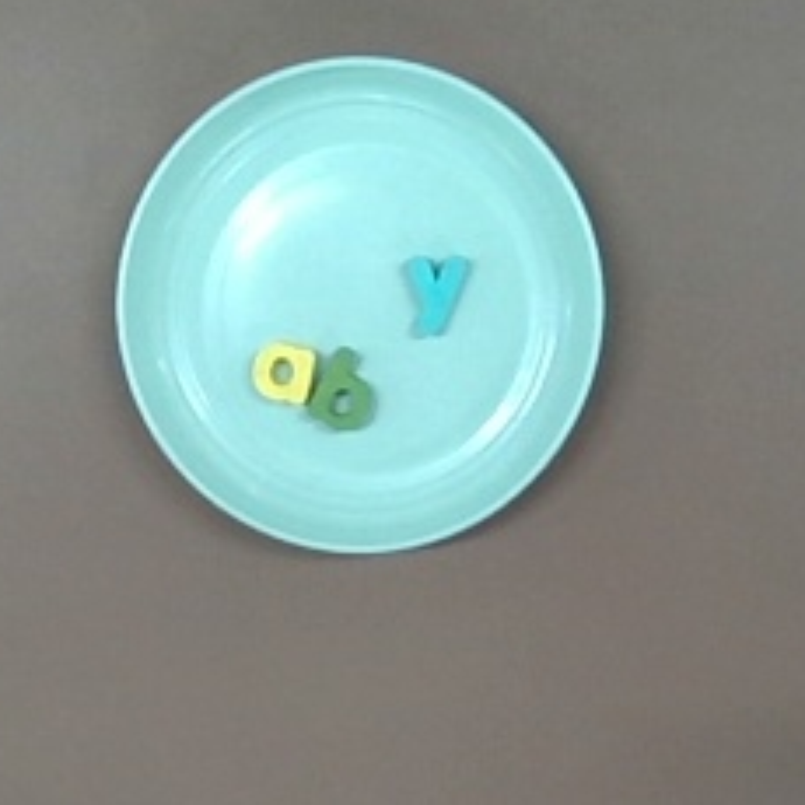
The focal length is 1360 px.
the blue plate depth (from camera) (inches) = 22.1
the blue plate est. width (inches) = 7.8
